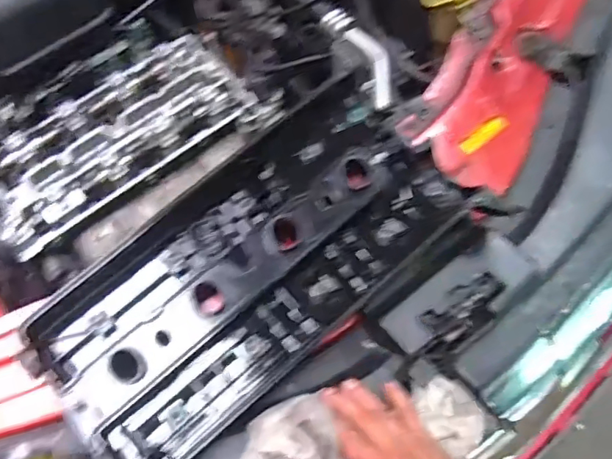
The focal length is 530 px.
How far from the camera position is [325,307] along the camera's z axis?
52.8 cm

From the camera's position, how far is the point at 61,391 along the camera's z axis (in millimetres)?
464

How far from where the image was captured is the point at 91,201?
30.58 inches

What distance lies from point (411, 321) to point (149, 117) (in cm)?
55.7

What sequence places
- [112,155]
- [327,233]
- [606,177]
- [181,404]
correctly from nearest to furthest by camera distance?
[181,404] → [327,233] → [606,177] → [112,155]

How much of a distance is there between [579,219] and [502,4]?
1.041 ft

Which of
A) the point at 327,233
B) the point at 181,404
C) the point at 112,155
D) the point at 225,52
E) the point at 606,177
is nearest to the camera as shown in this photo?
the point at 181,404

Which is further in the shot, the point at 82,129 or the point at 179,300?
the point at 82,129

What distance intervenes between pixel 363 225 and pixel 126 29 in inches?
23.73

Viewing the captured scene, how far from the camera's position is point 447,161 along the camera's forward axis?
0.599 metres

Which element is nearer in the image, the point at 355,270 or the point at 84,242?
the point at 355,270

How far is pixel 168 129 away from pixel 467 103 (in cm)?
43.7

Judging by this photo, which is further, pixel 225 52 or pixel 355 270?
pixel 225 52

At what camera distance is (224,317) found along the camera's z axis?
49.4 centimetres

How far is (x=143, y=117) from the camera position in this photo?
0.875 meters

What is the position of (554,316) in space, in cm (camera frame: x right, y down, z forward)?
(26.5, 9.5, 59.9)

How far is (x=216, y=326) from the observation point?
492 mm

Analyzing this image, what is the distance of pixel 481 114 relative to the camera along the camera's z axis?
675 millimetres

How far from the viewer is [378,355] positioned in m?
0.566

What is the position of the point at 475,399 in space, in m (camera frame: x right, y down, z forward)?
(0.171, 0.174, 0.547)

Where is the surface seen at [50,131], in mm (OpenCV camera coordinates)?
(-408, -156, 823)

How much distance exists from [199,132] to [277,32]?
20.1cm

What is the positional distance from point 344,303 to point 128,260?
222 mm
